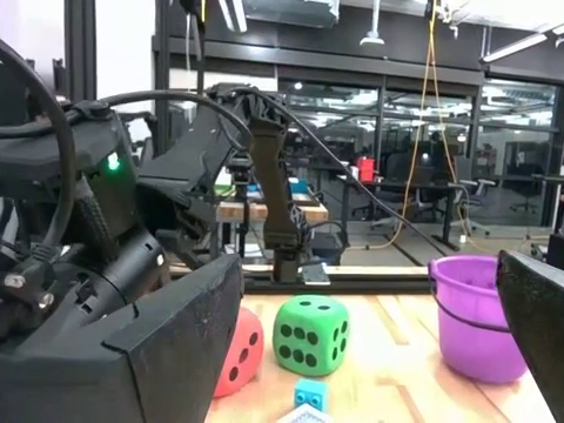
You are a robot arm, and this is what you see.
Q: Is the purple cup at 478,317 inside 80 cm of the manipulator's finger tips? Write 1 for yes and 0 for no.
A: 1
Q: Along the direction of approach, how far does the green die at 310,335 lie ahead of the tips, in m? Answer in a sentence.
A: Moving straight along its axis, the tool tip reaches the level of the green die at 310,335 after 0.285 m.
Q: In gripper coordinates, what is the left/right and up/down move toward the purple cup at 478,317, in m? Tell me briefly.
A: You'd move 0.152 m to the right and 0.225 m down.
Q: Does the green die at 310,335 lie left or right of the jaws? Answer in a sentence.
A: With respect to the fingers, the green die at 310,335 is located on the left.
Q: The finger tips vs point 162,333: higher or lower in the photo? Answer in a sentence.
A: In the photo, the finger tips appear higher than point 162,333.
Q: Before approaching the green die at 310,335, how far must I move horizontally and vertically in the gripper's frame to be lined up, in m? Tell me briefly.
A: Move 0.048 m to the left and 0.253 m down.
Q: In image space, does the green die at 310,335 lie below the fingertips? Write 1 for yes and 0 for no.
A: 1.
